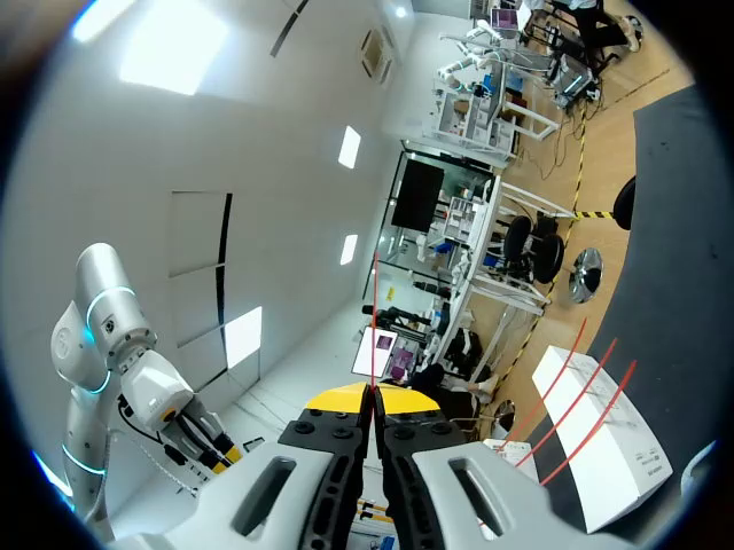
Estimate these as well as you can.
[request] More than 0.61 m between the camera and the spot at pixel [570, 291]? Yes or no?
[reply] Yes
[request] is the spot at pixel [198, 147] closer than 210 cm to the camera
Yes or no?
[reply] Yes
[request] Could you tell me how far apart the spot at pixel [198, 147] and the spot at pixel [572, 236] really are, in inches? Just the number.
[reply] 109.8
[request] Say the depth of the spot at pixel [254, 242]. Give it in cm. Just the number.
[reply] 213.4
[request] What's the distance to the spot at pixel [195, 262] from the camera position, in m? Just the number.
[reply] 1.486
